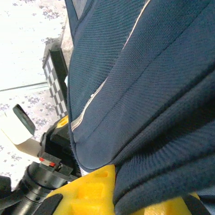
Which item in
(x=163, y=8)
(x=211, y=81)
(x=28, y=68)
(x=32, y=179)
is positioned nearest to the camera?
(x=211, y=81)

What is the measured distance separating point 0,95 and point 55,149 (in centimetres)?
71.1

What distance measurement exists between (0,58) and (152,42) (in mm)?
682

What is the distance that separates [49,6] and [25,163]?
0.61m

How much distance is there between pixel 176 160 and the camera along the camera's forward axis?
61 mm

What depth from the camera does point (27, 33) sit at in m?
0.56

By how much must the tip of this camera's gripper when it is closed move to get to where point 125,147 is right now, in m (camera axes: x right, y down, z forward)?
(0.003, -0.013, 0.005)

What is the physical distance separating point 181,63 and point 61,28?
605mm

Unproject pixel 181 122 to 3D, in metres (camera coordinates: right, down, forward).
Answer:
(0.032, 0.006, 0.073)

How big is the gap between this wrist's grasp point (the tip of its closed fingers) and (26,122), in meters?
0.18

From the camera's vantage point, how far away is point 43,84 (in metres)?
0.89

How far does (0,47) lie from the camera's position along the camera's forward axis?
0.58 metres

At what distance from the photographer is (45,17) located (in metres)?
0.53

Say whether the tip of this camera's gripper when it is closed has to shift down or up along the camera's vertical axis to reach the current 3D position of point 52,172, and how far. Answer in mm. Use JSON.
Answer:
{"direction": "down", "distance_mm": 47}

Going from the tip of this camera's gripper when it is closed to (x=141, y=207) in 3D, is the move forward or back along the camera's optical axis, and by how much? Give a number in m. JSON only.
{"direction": "back", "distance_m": 0.037}

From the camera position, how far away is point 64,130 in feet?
0.78

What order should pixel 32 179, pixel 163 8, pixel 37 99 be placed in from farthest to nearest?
pixel 37 99 → pixel 32 179 → pixel 163 8

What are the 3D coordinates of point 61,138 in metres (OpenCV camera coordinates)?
(-0.062, 0.042, 0.243)

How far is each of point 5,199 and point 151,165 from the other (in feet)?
0.77

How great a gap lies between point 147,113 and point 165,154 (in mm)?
24

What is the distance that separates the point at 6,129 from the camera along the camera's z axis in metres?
0.22

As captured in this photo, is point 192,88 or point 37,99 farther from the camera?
point 37,99

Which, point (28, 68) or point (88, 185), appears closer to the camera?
point (88, 185)

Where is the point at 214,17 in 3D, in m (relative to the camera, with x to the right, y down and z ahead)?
(0.041, -0.035, 0.064)

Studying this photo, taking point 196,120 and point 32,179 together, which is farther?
point 32,179

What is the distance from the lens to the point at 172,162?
62 mm

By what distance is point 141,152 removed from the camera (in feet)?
0.28
